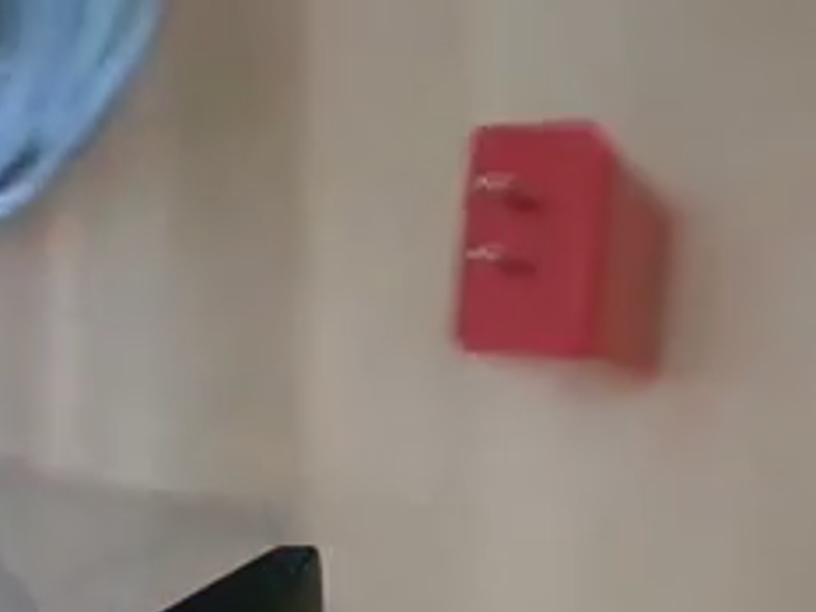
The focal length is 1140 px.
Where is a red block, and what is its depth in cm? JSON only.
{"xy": [569, 232], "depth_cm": 21.5}
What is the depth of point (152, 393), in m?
0.319
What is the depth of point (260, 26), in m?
0.316
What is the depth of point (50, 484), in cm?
33.2
